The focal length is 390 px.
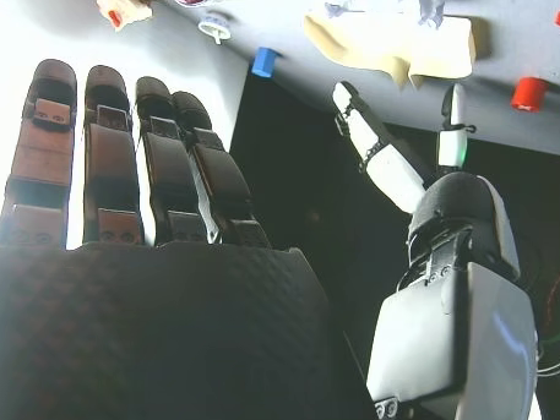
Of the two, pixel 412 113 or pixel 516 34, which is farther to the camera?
pixel 412 113

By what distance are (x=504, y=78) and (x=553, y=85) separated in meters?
0.052

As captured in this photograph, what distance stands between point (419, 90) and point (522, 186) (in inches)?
14.79

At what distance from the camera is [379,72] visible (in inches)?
22.36

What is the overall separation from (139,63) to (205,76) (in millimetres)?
109

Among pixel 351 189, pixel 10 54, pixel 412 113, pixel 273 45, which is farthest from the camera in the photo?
pixel 351 189

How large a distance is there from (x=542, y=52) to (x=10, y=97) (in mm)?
524

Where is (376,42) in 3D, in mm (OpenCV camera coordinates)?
(111, -193, 462)

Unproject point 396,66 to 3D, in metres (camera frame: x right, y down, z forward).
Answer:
(0.142, -0.176, 0.495)

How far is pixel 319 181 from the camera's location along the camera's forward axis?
3.063 feet

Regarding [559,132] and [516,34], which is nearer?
[516,34]

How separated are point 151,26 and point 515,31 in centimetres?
39.4

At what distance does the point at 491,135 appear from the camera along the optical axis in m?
0.756

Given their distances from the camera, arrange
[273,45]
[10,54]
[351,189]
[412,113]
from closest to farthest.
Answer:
[10,54] → [273,45] → [412,113] → [351,189]

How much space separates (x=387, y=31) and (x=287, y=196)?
0.488 meters

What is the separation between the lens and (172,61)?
51.1 centimetres

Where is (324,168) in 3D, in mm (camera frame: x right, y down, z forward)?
(102, -97, 931)

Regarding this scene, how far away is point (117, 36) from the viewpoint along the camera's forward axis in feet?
1.453

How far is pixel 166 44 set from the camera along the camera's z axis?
19.62 inches

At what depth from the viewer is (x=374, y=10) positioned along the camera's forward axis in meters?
0.355

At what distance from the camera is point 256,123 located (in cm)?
75.9

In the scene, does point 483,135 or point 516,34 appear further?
point 483,135

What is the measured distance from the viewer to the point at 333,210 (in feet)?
3.007
